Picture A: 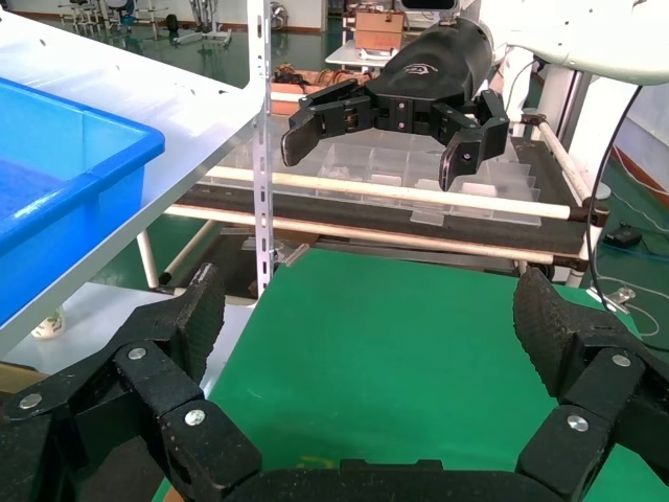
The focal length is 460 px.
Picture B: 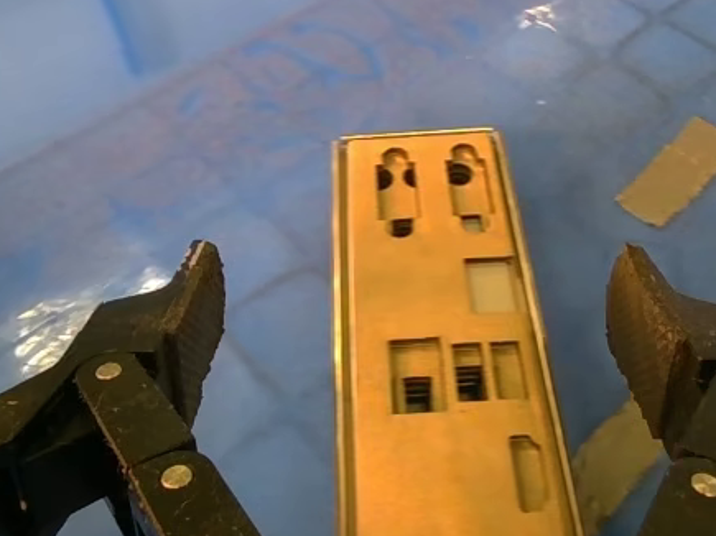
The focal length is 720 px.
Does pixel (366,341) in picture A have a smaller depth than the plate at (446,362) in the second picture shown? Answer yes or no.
no
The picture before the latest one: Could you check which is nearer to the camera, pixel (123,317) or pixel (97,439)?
pixel (97,439)
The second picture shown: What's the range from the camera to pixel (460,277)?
168 mm
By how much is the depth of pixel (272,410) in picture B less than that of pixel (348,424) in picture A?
365 mm
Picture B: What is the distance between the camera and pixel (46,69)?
229 mm
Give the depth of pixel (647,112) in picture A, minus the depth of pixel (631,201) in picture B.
3190 mm
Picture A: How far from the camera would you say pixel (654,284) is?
2354 mm
